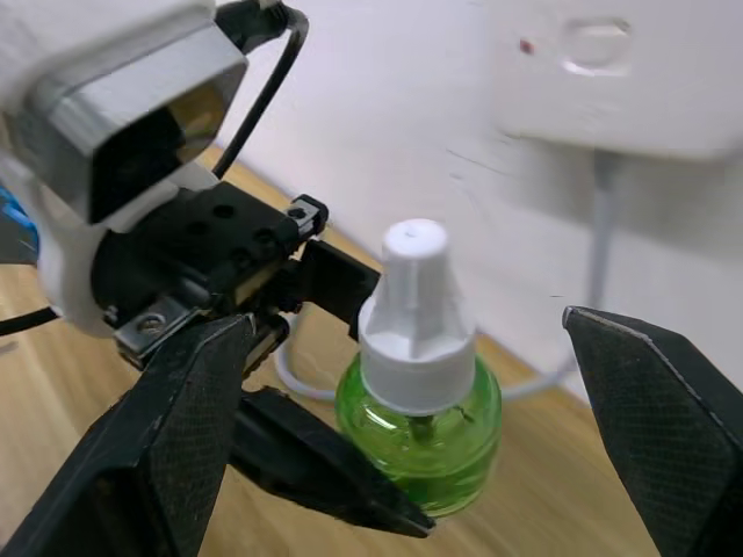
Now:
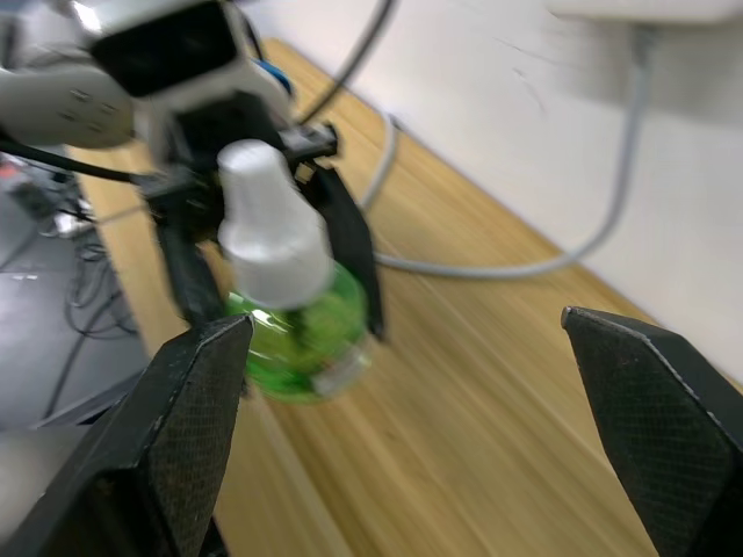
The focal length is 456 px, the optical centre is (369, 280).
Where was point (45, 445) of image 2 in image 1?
out of view
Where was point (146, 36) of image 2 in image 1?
moved
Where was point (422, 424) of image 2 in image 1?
out of view
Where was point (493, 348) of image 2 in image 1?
[473, 514]
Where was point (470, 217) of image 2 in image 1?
hidden
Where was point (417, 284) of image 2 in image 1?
hidden
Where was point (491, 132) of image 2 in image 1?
hidden
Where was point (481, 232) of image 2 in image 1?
hidden
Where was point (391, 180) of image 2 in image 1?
hidden
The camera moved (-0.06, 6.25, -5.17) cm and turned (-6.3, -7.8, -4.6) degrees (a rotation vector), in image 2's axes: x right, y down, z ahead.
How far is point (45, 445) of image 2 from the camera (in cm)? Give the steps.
Same point in image 1: out of view, so can't triangulate
Depth by eye ≈ 33.1 cm
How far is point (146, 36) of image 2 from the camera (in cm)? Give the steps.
Same point in image 1: it moved, so can't triangulate
Depth by eye ≈ 13.1 cm
